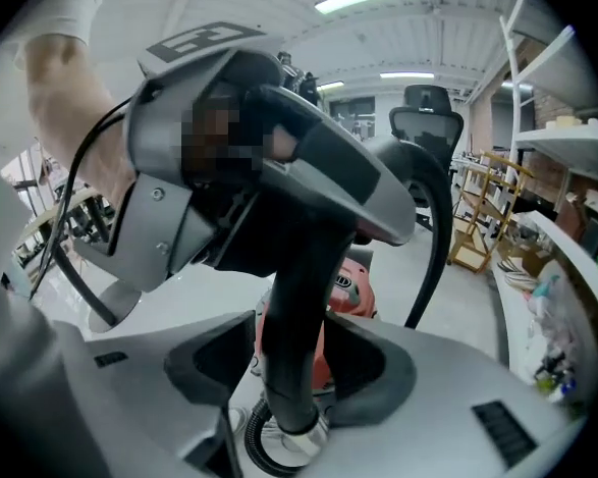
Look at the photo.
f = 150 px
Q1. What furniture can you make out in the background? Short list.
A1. black mesh-back office chair, yellowish wooden frame, white shelves

Q2. Depth reading at the red cleaner @ (x=349, y=285)? No need to be exact. Tell me briefly.
A2. 0.29 meters or so.

Q3. Work out how far the spot at (x=381, y=200) is from the red cleaner @ (x=349, y=285). No need to be exact. Tell me briefly.
A3. Looks like 0.24 meters.

Q4. Identify the one closer to the camera: the spot at (x=381, y=200) or the spot at (x=361, y=254). Tell me briefly.
A4. The spot at (x=381, y=200), I think.

Q5. What's the depth to the spot at (x=337, y=288)? No need to be exact. Answer in a sentence.
A5. That's 0.29 meters.

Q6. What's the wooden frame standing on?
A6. the floor

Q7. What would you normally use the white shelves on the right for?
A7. They're for storing things and keeping them off the floor.

